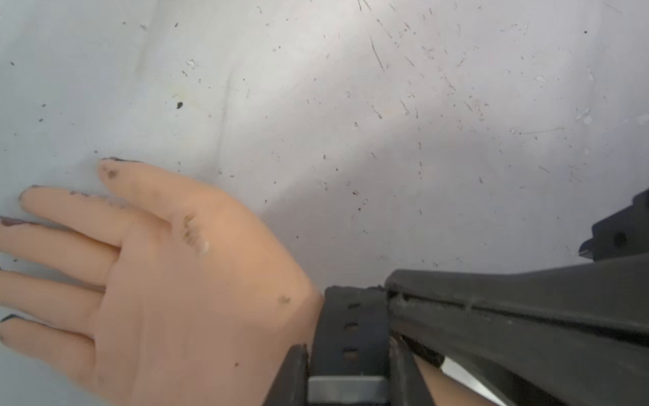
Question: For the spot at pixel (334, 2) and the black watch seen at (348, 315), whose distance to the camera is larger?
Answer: The spot at pixel (334, 2)

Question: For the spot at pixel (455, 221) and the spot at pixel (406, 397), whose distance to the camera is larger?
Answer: The spot at pixel (455, 221)

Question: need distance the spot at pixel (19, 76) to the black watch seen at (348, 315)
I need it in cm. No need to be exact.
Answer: 21 centimetres

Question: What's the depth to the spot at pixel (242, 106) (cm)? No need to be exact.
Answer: 19 centimetres

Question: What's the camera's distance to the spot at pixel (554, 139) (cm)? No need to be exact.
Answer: 19 centimetres

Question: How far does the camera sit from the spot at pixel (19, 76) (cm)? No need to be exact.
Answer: 19 centimetres

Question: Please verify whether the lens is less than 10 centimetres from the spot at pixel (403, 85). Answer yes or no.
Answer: No

